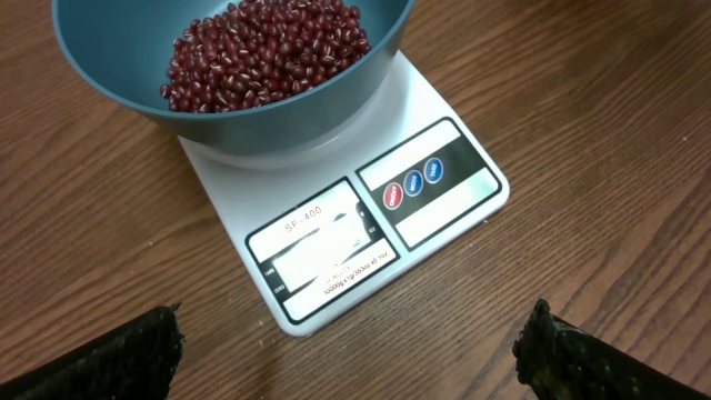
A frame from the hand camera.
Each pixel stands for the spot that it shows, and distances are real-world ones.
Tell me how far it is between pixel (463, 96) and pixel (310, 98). About 5.9 in.
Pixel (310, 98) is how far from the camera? About 5.4 in.
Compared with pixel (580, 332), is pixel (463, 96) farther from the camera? Yes.
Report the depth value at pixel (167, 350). About 3.5 in.
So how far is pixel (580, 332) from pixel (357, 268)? About 5.0 in.
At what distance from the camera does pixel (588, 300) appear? About 7.8 in.
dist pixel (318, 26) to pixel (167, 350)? About 7.0 in.
